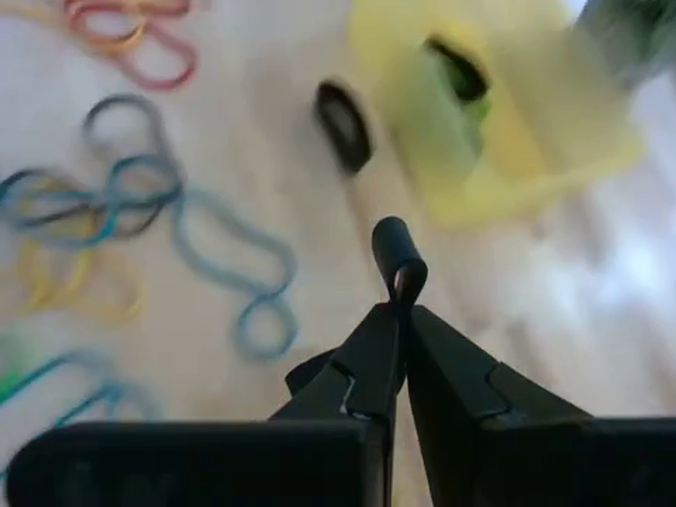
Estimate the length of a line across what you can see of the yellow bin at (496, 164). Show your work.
True size ≈ 13.6 cm
Edge pixels: (390, 131), (581, 41)
Size in the image = sqrt((581 - 390)^2 + (131 - 41)^2) = 211 px
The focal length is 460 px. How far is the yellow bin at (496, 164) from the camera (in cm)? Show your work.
Depth = focal length * true size / size in the image = 460 * 13.6 / 211 = 29.6 cm
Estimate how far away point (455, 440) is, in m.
0.071
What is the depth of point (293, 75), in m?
0.287
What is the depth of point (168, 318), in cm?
21.2
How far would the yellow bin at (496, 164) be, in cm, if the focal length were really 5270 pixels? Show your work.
Depth = focal length * true size / size in the image = 5270 * 13.6 / 211 = 339.7 cm
